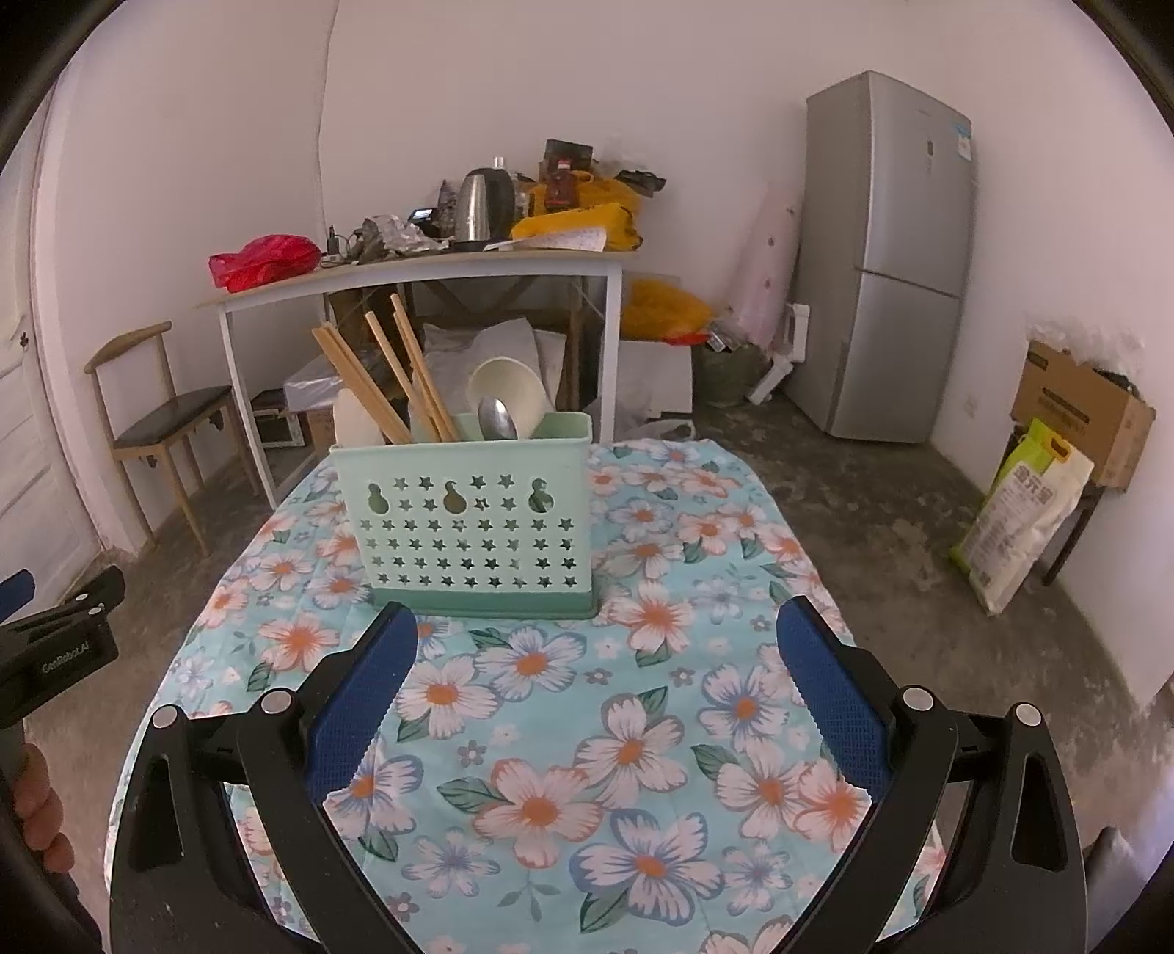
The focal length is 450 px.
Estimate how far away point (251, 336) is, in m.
1.495
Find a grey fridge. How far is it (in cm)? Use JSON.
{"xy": [888, 257], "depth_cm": 131.5}
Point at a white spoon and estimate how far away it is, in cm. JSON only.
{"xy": [356, 423], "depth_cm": 27.9}
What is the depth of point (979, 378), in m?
1.413
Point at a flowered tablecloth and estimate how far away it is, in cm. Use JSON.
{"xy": [646, 742], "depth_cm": 23.7}
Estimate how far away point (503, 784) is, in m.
0.210
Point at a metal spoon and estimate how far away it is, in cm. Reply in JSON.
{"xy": [497, 420], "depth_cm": 26.9}
